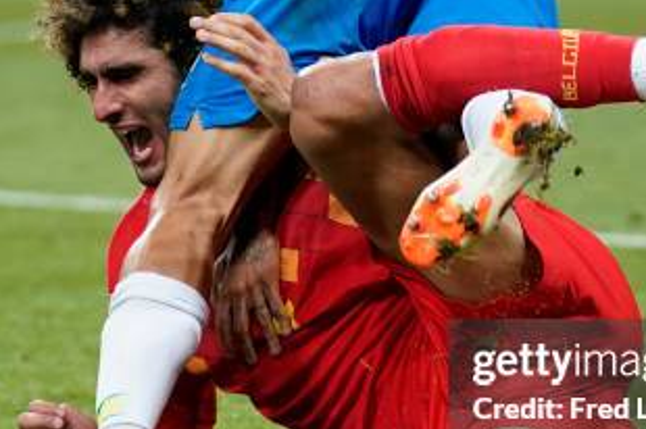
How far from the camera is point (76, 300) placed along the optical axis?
16516 mm

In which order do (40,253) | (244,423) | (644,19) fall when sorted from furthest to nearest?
(644,19), (40,253), (244,423)

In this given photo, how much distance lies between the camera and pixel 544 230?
1041 centimetres

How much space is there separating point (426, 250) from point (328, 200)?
1.94 meters

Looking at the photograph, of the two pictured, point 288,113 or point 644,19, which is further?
point 644,19

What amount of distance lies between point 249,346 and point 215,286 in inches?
9.2

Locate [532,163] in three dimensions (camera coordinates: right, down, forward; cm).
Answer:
(37, -9, 930)

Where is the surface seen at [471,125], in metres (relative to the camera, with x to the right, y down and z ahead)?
(0.27, -0.16, 9.52)

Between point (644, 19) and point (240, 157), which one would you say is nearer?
point (240, 157)

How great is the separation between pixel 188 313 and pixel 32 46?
22486mm

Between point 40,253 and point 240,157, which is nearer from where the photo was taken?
point 240,157

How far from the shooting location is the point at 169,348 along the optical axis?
411 inches

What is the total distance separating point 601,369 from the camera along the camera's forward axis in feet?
34.1

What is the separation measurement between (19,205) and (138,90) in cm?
915

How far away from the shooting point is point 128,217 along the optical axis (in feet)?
37.3

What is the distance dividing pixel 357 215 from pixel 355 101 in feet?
1.19

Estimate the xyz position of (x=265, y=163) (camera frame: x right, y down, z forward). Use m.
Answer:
(-0.12, -0.11, 11.02)

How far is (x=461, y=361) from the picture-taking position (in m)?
10.3

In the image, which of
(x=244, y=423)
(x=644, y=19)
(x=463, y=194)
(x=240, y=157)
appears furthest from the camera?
(x=644, y=19)

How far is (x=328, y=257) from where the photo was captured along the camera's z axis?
36.1 ft

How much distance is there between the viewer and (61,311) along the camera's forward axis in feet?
53.0

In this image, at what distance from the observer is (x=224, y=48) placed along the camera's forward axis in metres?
10.3

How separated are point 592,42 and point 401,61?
35 cm
